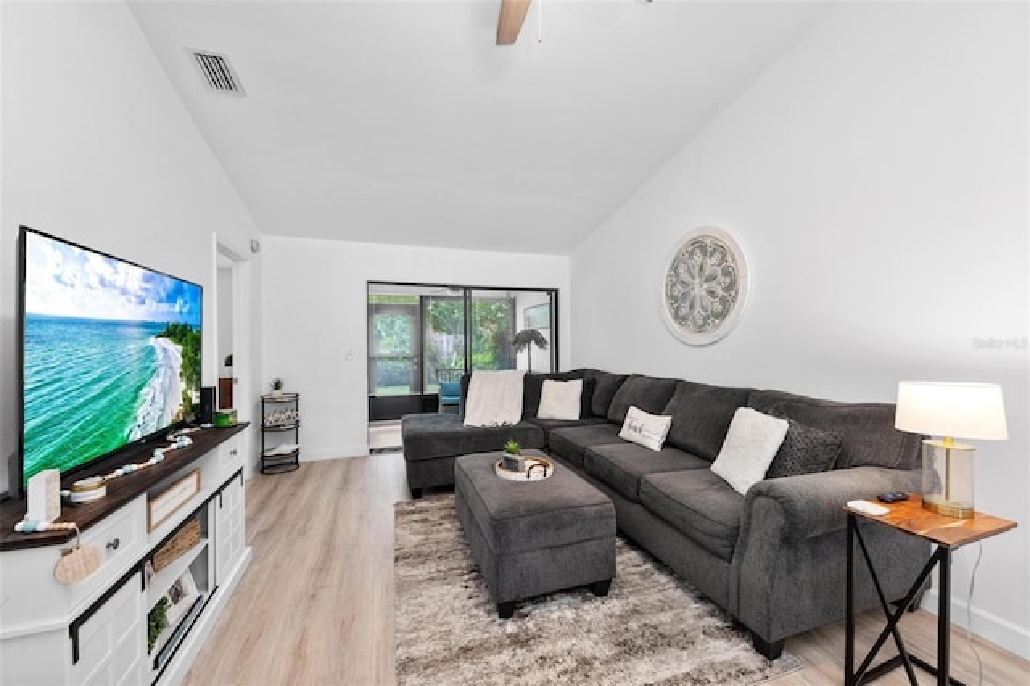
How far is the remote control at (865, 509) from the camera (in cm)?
152.1
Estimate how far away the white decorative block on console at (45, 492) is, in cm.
107.9
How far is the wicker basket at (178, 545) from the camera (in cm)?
177.3
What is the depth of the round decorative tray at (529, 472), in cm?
239.1
